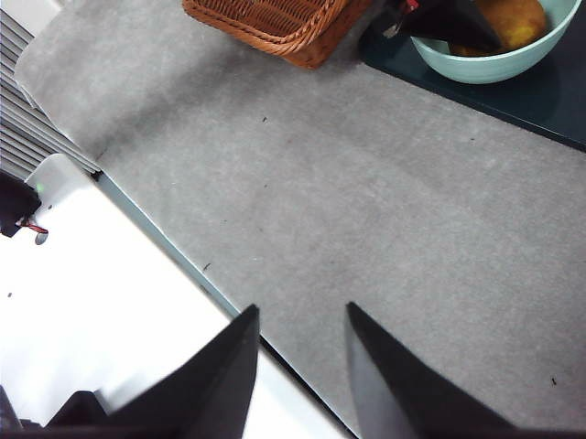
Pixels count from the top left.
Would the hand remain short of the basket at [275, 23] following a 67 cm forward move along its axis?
No.

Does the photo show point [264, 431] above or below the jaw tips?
In the photo, point [264, 431] is below the jaw tips.

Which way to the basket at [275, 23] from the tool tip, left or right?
Looks like left.

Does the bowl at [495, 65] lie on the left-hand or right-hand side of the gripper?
Right, that's it.

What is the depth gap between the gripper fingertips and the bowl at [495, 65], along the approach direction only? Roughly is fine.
0.20 m forward.

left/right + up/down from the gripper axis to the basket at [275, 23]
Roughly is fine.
Move 0.03 m left and 0.11 m up.

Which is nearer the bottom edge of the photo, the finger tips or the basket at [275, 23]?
The finger tips are nearer the bottom of the photo than the basket at [275, 23].

